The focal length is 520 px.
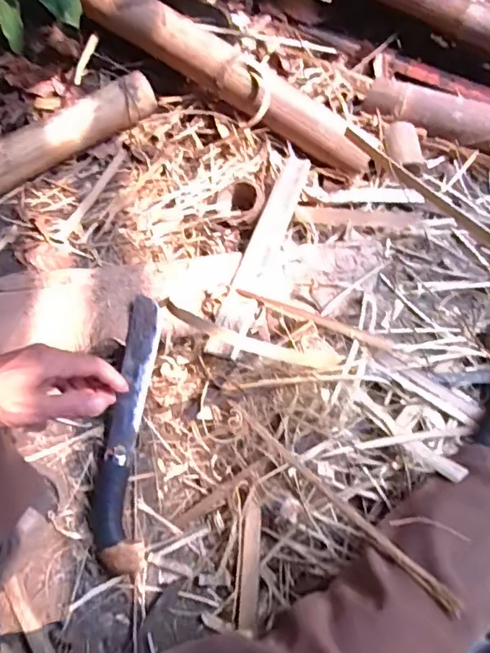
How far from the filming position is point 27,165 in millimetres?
815

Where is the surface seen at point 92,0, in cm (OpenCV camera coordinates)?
(-26.1, -55.5, 85.4)

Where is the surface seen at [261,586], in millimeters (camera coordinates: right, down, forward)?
(19, 303, 616)

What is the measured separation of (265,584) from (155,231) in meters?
0.505

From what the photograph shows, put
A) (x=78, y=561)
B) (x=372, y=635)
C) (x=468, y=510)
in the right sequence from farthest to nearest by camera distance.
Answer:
(x=78, y=561) > (x=468, y=510) > (x=372, y=635)

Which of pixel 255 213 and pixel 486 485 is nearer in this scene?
pixel 486 485

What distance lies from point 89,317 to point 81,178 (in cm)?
29.8

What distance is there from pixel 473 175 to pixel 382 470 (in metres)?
0.523

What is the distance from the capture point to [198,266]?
729mm

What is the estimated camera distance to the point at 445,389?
26.83 inches

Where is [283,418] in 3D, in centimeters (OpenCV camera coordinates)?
(4.7, 11.1, 64.0)

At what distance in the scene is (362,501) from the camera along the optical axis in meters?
0.635

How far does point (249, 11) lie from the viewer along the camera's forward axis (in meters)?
1.058

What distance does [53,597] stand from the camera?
0.604 meters

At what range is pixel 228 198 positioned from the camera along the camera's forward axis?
797mm

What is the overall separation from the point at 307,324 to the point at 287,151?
0.326m

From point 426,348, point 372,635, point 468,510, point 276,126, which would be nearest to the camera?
point 372,635

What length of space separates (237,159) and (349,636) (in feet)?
2.231

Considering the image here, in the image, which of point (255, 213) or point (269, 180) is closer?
point (255, 213)

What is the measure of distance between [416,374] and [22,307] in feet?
1.745

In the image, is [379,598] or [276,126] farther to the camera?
[276,126]

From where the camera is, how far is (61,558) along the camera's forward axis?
61.6 centimetres

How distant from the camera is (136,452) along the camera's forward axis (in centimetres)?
65.9
